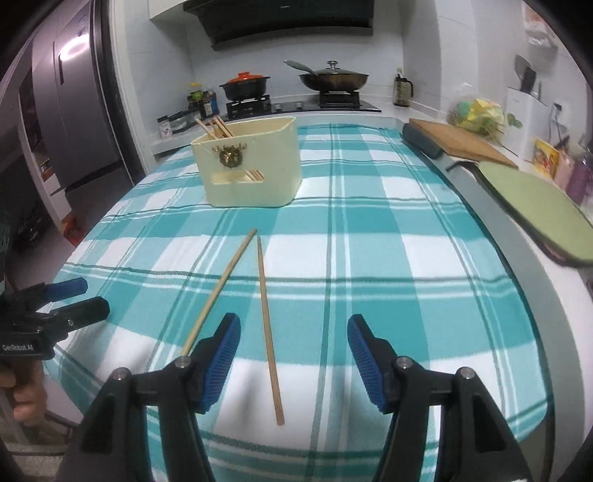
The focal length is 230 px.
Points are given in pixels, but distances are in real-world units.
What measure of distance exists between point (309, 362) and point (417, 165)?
1.611 ft

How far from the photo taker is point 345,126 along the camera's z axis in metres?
0.689

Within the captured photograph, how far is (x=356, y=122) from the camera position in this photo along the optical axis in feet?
2.231

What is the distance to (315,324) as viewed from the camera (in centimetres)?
20.6

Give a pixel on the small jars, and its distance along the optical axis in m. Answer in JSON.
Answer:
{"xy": [164, 127], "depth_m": 0.787}

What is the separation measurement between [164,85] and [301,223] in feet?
3.724

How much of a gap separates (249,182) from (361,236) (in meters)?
0.185

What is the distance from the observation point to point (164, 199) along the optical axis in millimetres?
451

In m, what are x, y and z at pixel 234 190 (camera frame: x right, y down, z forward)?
(-0.093, -0.107, 0.349)

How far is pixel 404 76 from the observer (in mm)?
845

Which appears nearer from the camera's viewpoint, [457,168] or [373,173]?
[457,168]

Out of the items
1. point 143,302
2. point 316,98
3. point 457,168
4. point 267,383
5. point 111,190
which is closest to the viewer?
point 267,383

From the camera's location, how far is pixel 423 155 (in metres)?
0.495

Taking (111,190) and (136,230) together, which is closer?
(136,230)

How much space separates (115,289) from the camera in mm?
264

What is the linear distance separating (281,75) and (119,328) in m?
1.382

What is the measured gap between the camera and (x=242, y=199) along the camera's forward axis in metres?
0.360

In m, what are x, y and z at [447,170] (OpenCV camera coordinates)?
(0.286, -0.158, 0.327)
